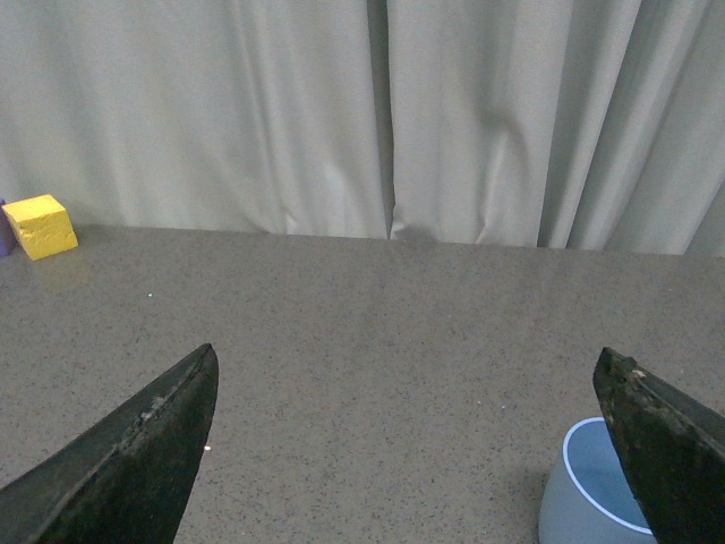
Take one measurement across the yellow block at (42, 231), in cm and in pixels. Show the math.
Physical span ≈ 8.5 cm
Opposite edges: (30, 198), (52, 255)
Span in pixels = √((52 − 30)² + (255 − 198)²) = 61 px
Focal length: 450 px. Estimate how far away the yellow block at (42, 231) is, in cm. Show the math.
Depth = focal length × physical span / span in pixels = 450 × 8.5 / 61 = 62.7 cm
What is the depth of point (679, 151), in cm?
63.6
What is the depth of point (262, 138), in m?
0.618
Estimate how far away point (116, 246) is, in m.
0.650
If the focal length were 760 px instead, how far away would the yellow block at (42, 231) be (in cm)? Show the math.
Depth = focal length × physical span / span in pixels = 760 × 8.5 / 61 = 105.9 cm
